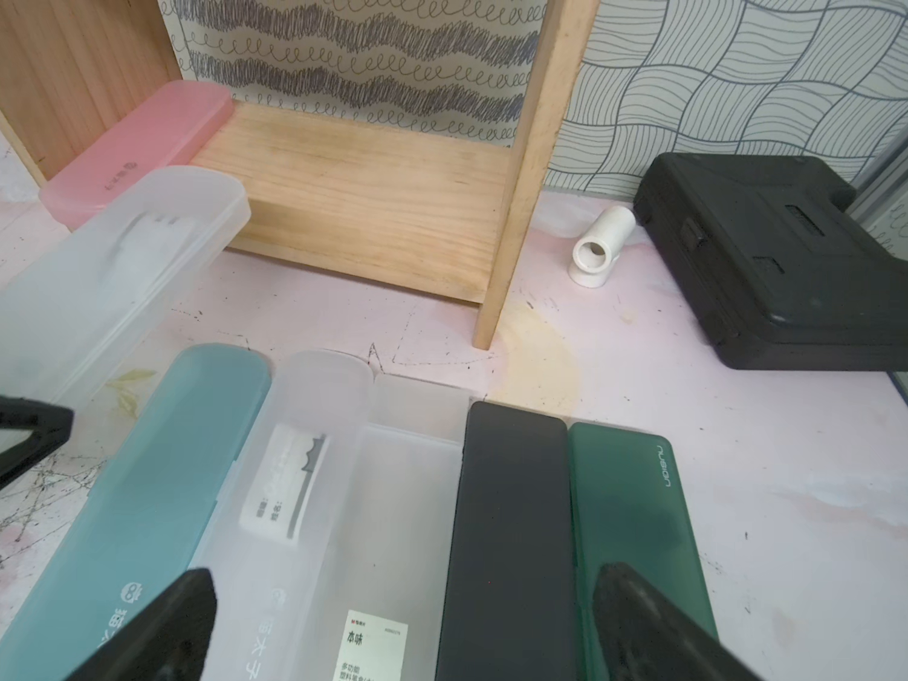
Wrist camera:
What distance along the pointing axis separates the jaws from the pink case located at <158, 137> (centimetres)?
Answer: About 34.5 cm
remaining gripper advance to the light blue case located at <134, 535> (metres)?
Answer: About 0.110 m
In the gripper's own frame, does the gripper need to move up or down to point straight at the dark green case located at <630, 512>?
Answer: Down
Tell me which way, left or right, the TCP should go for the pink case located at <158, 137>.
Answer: Left
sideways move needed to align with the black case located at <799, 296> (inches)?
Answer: 12.0 in to the right
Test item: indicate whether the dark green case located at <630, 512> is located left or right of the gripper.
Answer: Right
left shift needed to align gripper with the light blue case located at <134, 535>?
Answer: Yep
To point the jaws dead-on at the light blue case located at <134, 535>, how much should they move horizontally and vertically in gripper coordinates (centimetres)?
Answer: 16.1 cm to the left, 11.1 cm down
